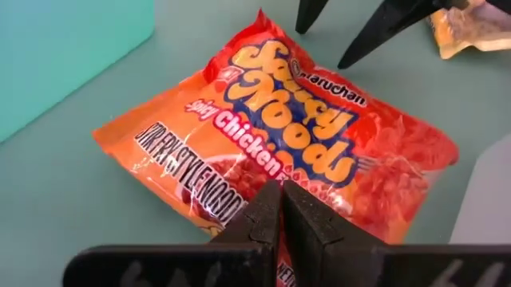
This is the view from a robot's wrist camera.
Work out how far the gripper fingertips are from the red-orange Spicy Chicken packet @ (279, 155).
That's about 0.015 m.
